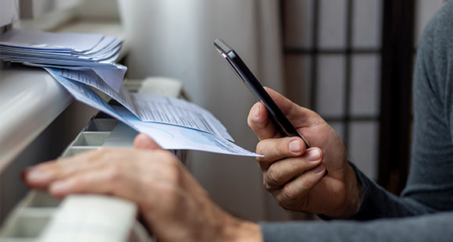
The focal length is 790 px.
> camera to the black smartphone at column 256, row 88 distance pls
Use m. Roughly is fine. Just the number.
0.76
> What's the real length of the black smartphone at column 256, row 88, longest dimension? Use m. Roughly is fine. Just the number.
0.14
